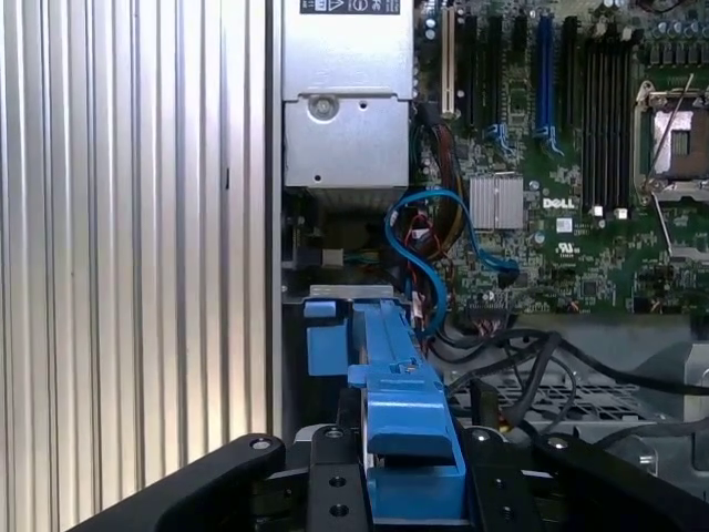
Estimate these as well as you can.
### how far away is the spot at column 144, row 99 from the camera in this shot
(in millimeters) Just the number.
379

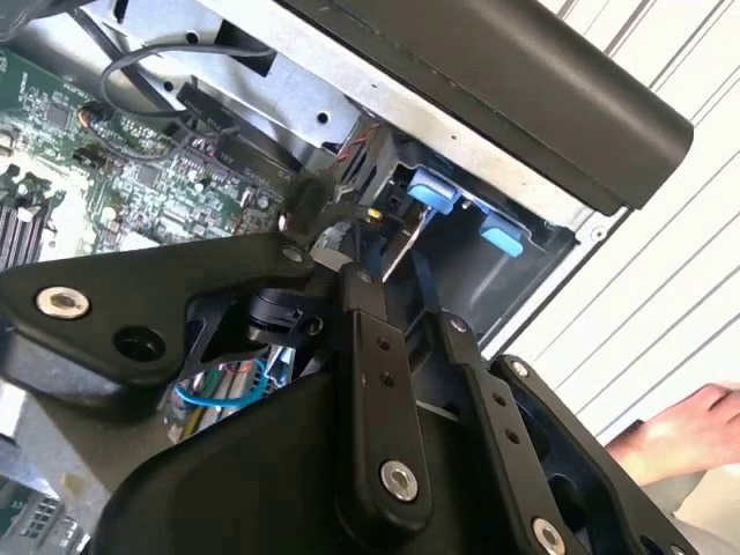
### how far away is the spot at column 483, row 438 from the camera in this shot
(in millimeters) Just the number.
83

